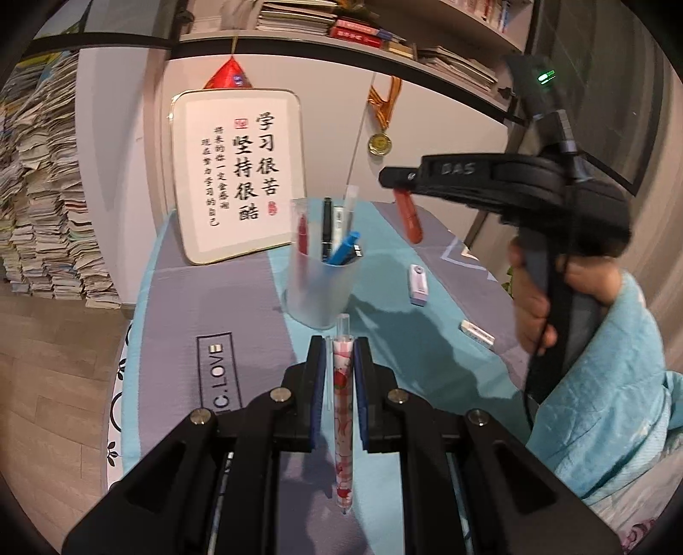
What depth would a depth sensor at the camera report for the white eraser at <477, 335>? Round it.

32 cm

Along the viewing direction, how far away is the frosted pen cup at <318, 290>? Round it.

25 cm

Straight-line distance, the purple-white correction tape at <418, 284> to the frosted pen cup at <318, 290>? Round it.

18 cm

